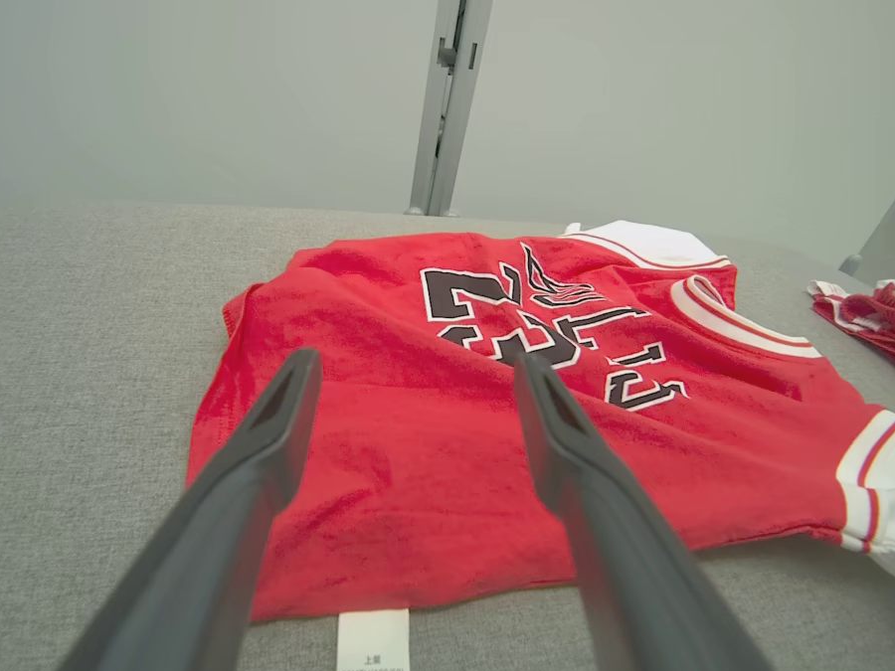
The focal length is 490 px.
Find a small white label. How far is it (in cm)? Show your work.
Location: (373, 660)
Edge pixels: (336, 663), (409, 661)
Size in pixels = √((409 − 336)² + (663 − 661)²) = 73 px
Real size ≈ 2.6 cm
Distance = focal length × real size / size in pixels = 490 × 2.6 / 73 = 17.5 cm
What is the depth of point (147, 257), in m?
0.337
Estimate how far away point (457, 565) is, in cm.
18.7
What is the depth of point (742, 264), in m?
0.500
